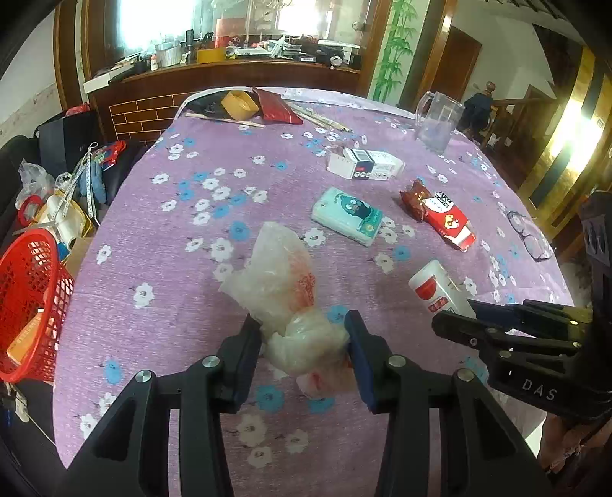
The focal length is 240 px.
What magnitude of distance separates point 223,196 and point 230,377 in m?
0.245

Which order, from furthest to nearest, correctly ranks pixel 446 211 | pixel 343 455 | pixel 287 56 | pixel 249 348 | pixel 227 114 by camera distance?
pixel 287 56 > pixel 227 114 > pixel 446 211 > pixel 343 455 > pixel 249 348

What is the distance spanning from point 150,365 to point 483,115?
336.0 centimetres

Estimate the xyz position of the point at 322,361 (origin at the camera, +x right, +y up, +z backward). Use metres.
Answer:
(0.008, -0.046, -0.095)

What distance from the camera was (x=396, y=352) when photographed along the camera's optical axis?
0.621 feet

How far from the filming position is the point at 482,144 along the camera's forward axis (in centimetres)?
216.1

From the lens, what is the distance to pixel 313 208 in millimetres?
258

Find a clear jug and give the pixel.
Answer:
[435,118]

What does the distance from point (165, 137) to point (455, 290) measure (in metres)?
0.491

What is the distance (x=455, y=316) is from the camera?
130 millimetres

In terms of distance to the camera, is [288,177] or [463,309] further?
[288,177]

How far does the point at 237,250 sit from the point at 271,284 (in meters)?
0.134

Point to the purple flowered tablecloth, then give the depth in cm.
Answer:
[172, 229], 23.3 cm

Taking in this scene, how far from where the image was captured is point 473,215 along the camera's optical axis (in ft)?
1.131

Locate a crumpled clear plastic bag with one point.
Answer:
(282, 283)

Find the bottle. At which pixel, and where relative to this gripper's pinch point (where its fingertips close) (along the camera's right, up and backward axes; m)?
[435, 289], offset (0.093, 0.011, -0.016)

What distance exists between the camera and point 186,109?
1.341 ft

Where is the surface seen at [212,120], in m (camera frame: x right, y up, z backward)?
(-0.188, 0.277, -0.400)

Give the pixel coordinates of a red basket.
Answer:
[30, 305]

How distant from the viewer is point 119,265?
19.4cm

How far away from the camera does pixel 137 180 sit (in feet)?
0.888
